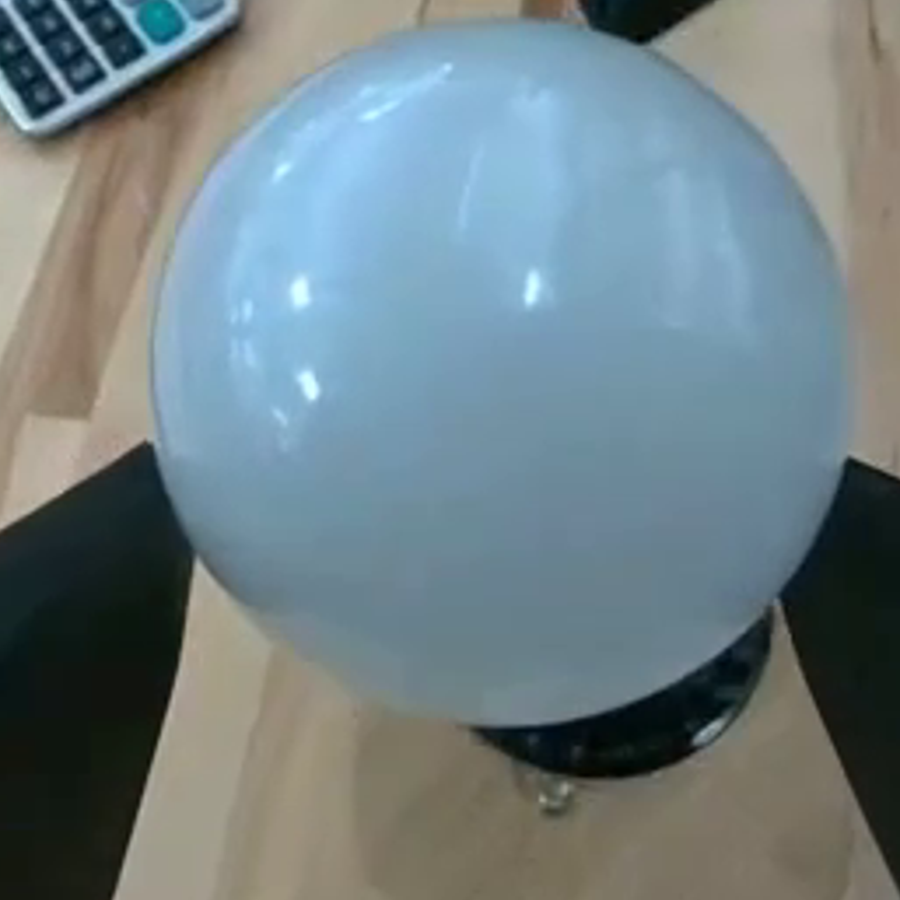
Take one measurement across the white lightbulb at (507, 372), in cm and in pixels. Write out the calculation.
Physical size ≈ 5.4 cm
Opposite edges: (155, 372), (845, 372)
Apparent size = 845 − 155 = 690 px
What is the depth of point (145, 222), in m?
0.486
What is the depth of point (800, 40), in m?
0.479
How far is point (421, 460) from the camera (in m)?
0.081
